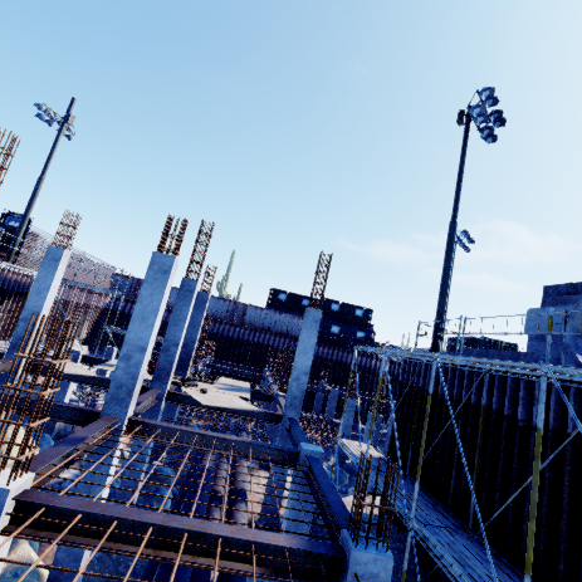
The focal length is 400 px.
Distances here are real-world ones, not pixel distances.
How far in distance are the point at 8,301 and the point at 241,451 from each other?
19564mm

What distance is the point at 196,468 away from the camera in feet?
48.8

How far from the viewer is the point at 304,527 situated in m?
10.5

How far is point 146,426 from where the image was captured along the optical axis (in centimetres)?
1064

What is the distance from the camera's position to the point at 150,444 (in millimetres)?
15078

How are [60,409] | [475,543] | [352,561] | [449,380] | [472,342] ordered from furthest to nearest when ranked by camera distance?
[472,342], [449,380], [60,409], [475,543], [352,561]

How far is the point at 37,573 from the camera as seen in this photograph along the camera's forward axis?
986cm

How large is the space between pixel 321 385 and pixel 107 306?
69.5 feet

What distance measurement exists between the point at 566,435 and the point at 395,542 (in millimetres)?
7434

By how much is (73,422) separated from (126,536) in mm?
5603

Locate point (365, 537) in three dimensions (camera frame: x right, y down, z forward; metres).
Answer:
(1.04, 3.33, 5.81)

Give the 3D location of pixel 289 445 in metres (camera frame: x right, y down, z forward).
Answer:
(0.01, 5.62, 15.54)

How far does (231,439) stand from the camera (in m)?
10.7

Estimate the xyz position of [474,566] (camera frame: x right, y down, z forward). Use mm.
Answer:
(3663, 5396, 8370)

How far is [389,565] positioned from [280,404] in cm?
1286

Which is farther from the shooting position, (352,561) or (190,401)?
(190,401)

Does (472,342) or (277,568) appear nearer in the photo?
(277,568)

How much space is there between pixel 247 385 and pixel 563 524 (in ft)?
53.0

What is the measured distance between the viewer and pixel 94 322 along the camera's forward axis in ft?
122

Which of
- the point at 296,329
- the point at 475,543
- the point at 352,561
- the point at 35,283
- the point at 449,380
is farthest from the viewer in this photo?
the point at 296,329

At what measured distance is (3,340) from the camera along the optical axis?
24.2m

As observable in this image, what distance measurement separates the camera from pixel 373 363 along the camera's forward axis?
41.2 meters

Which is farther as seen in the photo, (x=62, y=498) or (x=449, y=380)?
(x=449, y=380)
